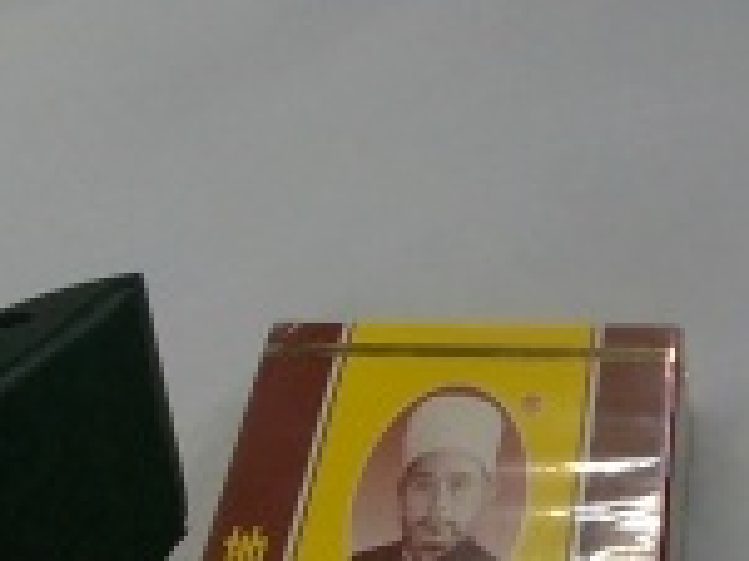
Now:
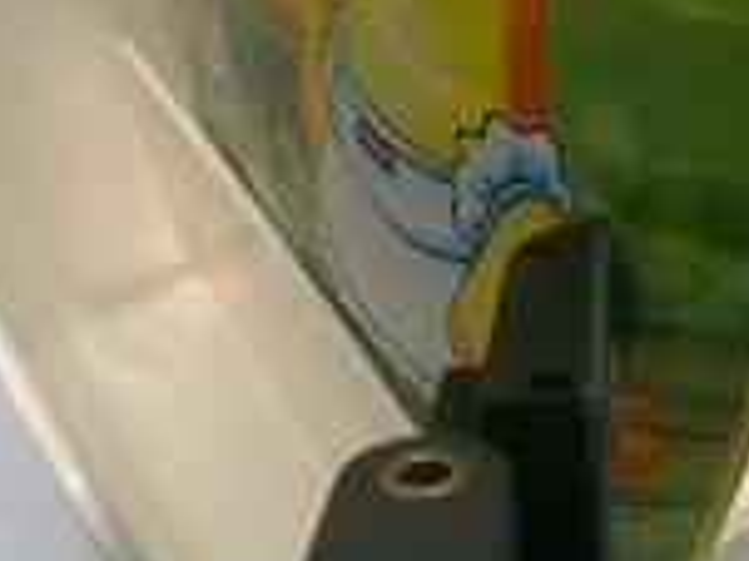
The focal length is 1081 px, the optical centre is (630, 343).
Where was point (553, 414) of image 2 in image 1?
on the gripper
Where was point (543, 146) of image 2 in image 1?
out of view
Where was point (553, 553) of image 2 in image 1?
on the gripper
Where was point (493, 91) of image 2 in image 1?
out of view
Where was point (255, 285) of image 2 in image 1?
out of view
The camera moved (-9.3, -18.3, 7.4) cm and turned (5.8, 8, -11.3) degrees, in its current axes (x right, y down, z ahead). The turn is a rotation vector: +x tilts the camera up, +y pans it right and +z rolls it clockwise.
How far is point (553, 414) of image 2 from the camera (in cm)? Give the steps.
In image 1: it moves with the camera, so can't triangulate
Depth ≈ 7.9 cm
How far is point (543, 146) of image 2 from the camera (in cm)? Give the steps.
In image 1: out of view, so can't triangulate
Depth ≈ 10.9 cm
